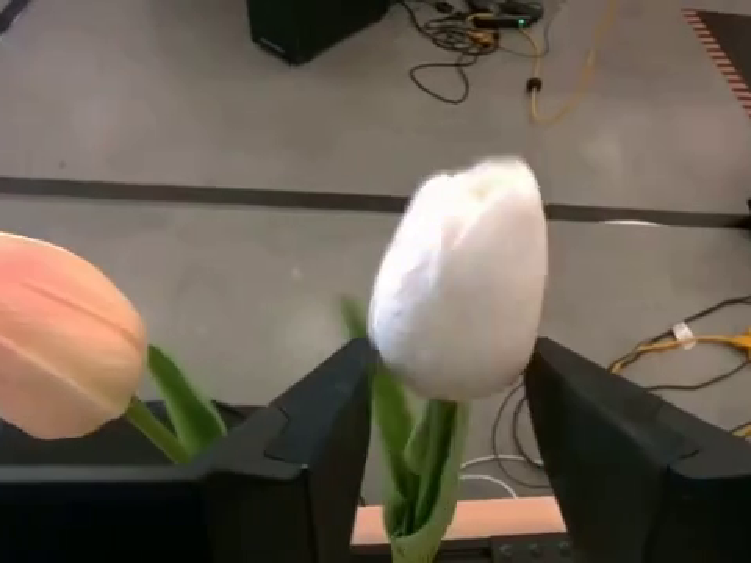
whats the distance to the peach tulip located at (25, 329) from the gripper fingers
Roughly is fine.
Approx. 8 centimeters
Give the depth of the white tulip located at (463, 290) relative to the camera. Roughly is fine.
Approx. 9 centimeters
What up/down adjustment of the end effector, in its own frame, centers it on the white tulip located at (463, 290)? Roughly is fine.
Up: 2 centimeters
